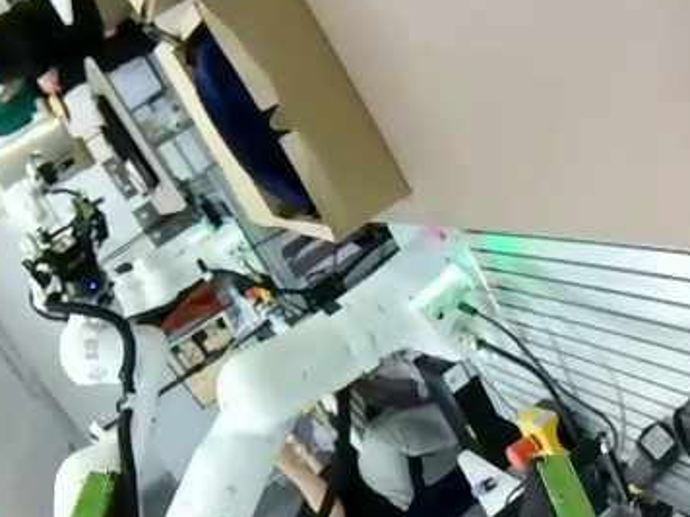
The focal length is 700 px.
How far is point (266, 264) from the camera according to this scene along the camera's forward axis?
2611mm

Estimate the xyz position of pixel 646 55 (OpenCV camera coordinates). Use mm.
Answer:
(141, -96, 301)

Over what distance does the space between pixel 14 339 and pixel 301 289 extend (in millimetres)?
4106

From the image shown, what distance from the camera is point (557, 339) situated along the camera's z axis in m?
0.888

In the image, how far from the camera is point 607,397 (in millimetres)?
843

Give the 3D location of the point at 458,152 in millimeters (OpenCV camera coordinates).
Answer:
(85, -80, 522)

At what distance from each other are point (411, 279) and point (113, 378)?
514mm

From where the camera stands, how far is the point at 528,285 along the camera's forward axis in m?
0.875

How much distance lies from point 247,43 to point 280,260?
2076 millimetres

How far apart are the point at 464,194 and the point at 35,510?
412.0 centimetres

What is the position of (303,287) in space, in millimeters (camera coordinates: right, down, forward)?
(-155, 108, 2647)

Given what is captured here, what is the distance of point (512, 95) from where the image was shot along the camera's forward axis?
0.417m

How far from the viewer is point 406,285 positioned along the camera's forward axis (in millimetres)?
993

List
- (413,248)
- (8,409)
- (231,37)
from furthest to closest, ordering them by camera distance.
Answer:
(8,409)
(413,248)
(231,37)

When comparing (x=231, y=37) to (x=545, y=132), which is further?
(x=231, y=37)

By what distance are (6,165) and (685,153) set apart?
20.340ft

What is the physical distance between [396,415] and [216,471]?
2183 mm

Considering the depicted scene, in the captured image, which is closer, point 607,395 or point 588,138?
point 588,138

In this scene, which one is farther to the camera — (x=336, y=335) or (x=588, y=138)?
(x=336, y=335)

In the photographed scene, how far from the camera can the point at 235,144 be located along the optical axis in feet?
2.278

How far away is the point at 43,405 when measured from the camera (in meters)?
5.422

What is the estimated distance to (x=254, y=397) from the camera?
903 millimetres

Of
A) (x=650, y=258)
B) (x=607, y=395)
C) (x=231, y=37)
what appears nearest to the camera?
(x=231, y=37)
